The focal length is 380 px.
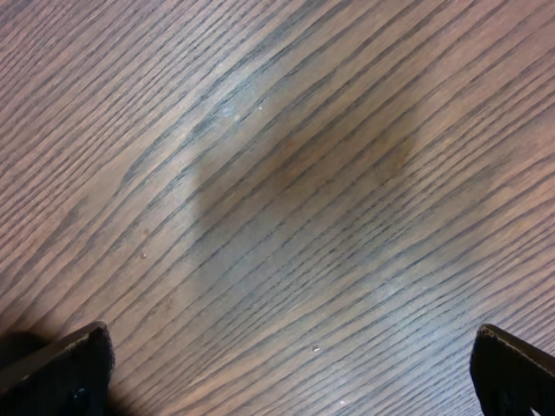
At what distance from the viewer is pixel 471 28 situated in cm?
16.9

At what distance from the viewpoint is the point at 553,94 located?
175 mm

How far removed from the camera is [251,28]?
173 millimetres

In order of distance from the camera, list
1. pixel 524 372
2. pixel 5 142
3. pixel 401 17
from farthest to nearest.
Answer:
pixel 5 142 → pixel 401 17 → pixel 524 372

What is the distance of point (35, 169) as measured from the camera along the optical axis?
19.3 centimetres

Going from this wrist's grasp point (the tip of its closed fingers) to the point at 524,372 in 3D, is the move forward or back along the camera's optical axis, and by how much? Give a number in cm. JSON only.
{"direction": "back", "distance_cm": 2.2}

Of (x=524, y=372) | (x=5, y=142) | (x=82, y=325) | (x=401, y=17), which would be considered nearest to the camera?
(x=524, y=372)

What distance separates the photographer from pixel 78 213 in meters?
0.198

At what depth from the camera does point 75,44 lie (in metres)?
0.177

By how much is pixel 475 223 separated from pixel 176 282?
16.2cm

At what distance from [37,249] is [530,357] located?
22.2cm

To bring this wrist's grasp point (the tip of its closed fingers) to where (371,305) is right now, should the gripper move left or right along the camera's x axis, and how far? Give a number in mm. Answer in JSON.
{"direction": "right", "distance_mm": 49}

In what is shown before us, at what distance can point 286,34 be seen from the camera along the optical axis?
173 millimetres

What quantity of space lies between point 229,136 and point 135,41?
0.201ft

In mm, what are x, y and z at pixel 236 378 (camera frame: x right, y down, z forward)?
(-24, 100, 220)

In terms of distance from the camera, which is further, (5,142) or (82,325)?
(82,325)

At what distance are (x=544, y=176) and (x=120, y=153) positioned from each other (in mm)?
214

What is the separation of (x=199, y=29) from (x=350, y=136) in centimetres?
8.7

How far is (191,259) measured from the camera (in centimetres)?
20.2

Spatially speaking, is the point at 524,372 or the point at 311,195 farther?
the point at 311,195

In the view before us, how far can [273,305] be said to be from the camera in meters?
0.207

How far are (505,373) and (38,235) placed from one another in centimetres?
21.6

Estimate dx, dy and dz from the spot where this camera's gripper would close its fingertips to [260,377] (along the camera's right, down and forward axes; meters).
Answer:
(-0.013, 0.064, 0.124)

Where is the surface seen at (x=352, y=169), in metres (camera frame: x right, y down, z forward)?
(0.038, -0.019, 0.187)

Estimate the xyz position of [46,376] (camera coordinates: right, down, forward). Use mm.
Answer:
(-44, 32, 73)

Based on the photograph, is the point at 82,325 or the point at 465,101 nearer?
the point at 465,101

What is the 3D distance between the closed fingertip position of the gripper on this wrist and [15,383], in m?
0.056
